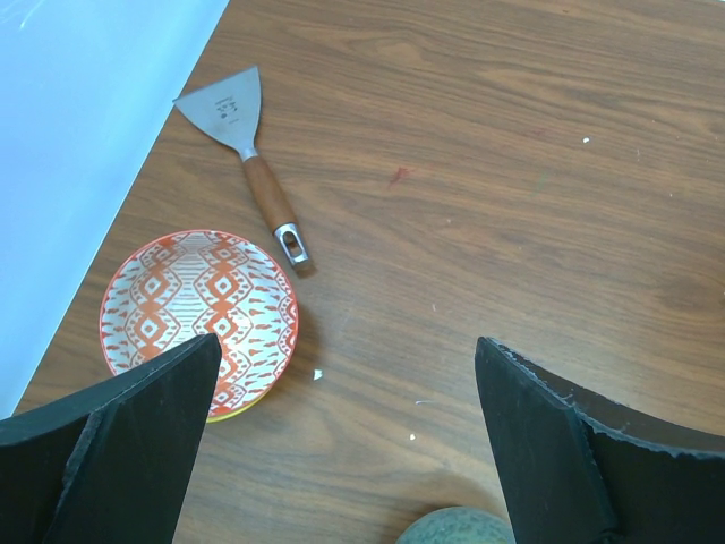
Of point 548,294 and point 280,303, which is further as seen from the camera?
point 548,294

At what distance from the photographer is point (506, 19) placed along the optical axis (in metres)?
0.449

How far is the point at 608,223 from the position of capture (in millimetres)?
381

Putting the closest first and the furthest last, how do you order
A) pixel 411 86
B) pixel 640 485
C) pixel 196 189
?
1. pixel 640 485
2. pixel 196 189
3. pixel 411 86

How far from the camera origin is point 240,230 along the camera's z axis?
15.26 inches

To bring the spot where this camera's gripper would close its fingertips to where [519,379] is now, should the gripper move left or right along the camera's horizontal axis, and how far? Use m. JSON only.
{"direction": "right", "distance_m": 0.044}

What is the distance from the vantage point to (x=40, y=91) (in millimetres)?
326

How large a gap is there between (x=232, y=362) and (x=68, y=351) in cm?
15.8

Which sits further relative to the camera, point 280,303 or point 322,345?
point 322,345

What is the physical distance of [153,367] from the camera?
0.110 meters

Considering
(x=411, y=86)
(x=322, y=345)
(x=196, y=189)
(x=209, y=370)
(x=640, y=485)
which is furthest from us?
(x=411, y=86)

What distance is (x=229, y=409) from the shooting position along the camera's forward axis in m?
0.275

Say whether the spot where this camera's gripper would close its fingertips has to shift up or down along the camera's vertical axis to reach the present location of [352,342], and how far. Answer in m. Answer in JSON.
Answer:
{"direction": "down", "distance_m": 0.030}

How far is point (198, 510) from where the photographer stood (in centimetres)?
32.4

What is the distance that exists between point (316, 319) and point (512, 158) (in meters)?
0.229

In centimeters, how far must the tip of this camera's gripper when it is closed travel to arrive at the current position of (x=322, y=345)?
21.4

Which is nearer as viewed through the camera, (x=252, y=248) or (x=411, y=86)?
(x=252, y=248)

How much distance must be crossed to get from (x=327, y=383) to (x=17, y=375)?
257 mm

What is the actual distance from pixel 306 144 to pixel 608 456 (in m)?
0.388

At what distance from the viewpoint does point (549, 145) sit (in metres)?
0.405

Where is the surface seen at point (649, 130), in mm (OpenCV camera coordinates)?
(261, -135, 407)

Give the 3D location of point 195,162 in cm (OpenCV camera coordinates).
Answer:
(-16.2, -10.5, 40.9)

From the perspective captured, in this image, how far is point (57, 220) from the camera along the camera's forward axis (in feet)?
1.229

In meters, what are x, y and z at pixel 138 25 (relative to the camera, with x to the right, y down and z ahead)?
(-0.208, -0.225, 0.393)

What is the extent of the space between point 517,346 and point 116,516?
0.315m

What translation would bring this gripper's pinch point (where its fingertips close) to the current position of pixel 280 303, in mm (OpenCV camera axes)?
(-54, -5, 157)

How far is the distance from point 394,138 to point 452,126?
0.056 meters
